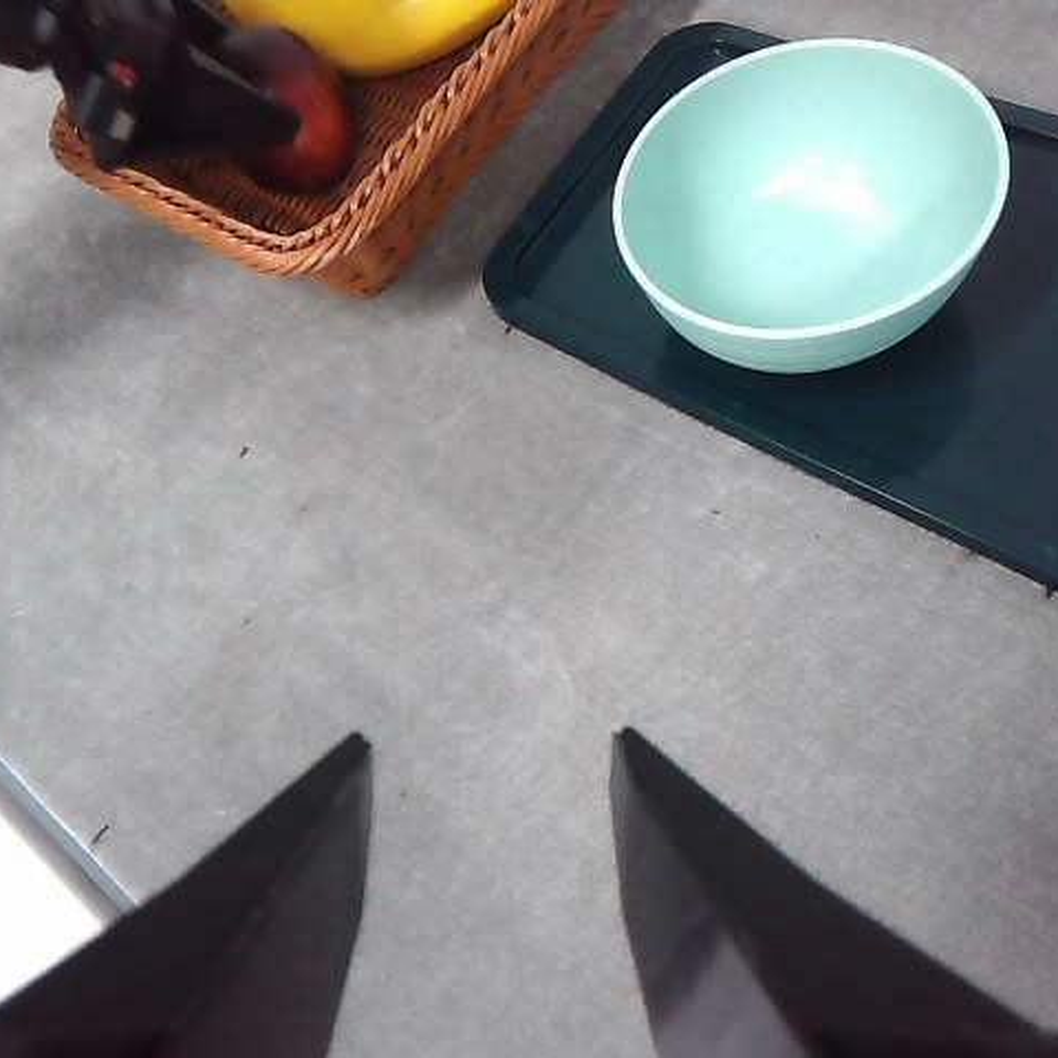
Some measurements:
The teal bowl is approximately 12.2 cm in width.
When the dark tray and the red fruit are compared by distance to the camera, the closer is the dark tray.
